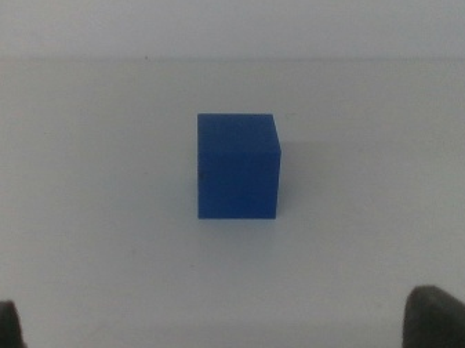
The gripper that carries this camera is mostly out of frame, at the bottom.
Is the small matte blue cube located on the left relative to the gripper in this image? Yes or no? no
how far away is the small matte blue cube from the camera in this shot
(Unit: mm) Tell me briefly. The depth is 370 mm.
